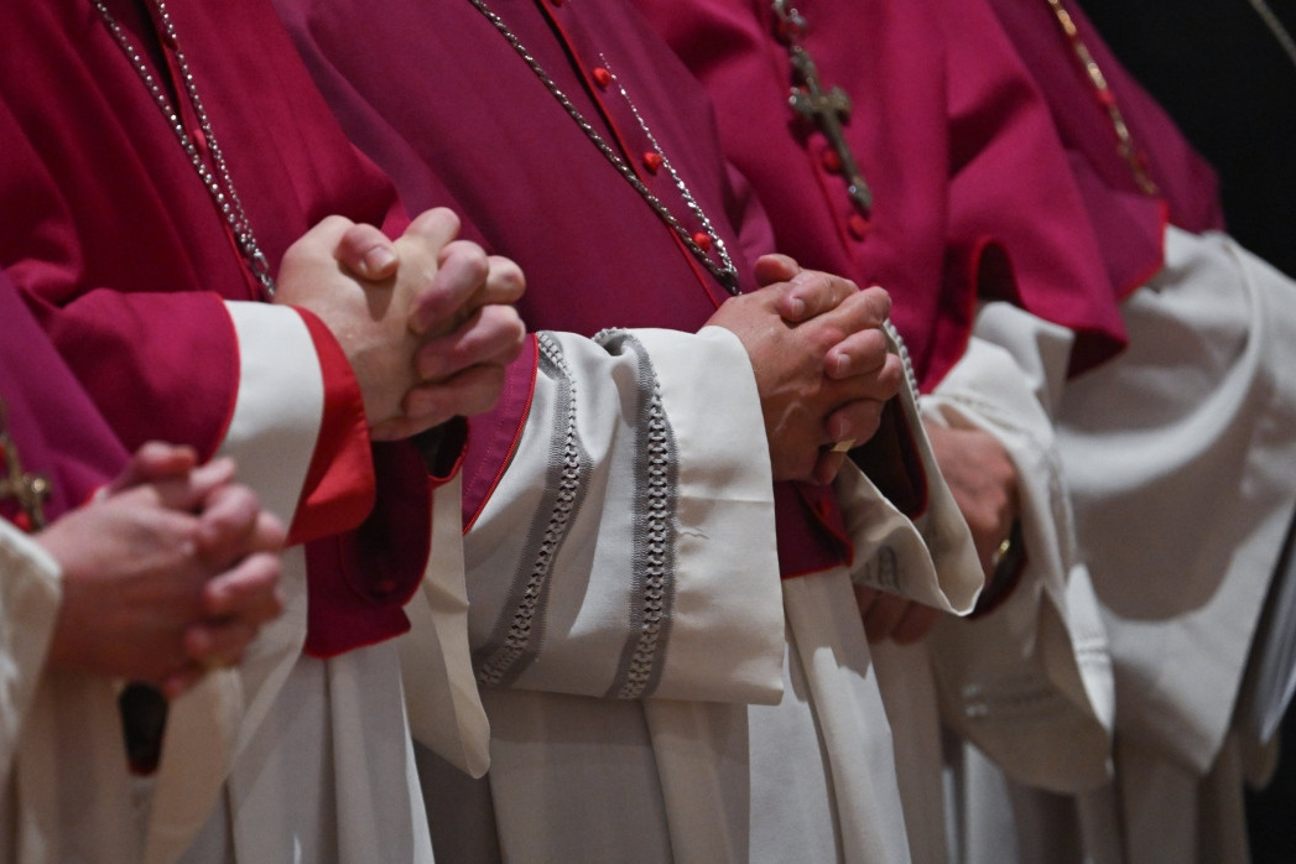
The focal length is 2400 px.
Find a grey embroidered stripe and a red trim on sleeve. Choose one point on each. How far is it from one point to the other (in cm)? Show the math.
Grey embroidered stripe: pixel (649, 530), depth ~ 119.4 cm
Red trim on sleeve: pixel (336, 449), depth ~ 105.4 cm
Difference across the image ~ 15.0 cm
Depth difference = 119.4 - 105.4 = 14.0 cm
Straight-line distance = sqrt(difference across the image**2 + depth difference**2) = sqrt(15.0**2 + 14.0**2) = 20.5 cm
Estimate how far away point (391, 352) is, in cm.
107.4
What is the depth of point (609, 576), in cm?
119.3
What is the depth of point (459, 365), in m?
1.074
